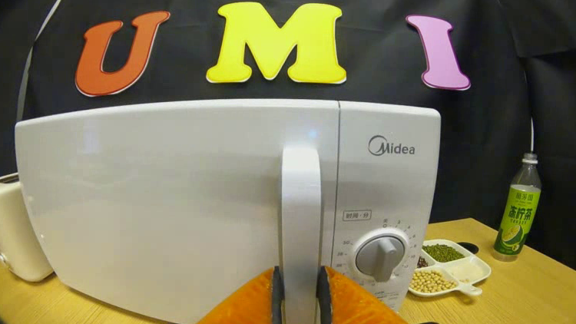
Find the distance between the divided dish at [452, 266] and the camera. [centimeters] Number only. 27.1
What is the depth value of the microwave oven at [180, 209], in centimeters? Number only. 14.0
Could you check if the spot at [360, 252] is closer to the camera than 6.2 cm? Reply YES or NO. NO
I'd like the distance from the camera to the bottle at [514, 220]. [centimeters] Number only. 25.8
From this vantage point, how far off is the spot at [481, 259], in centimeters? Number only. 28.9
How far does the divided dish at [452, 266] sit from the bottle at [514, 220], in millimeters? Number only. 141
